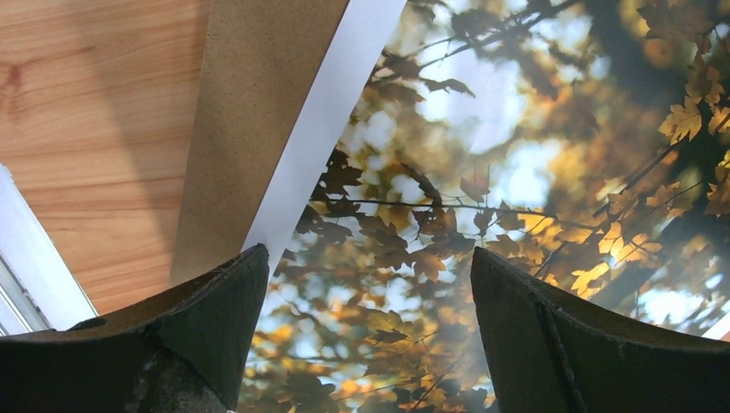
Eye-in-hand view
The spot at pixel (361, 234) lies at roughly 0.16 metres from the camera.
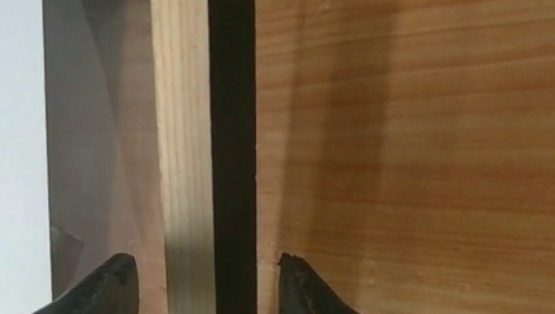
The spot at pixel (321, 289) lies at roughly 0.12 metres from the camera.
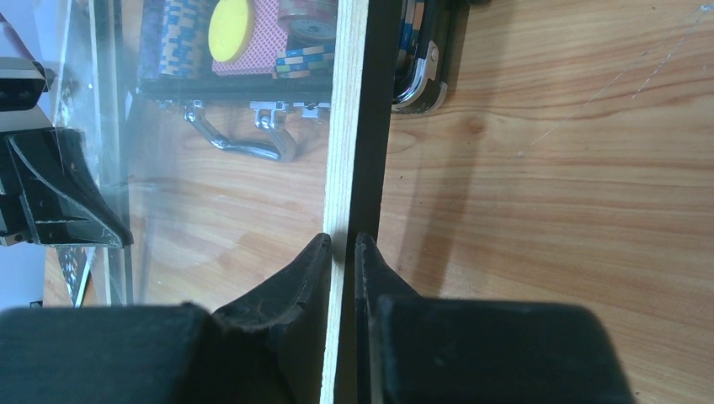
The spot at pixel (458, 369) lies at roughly 0.03 metres from the camera.
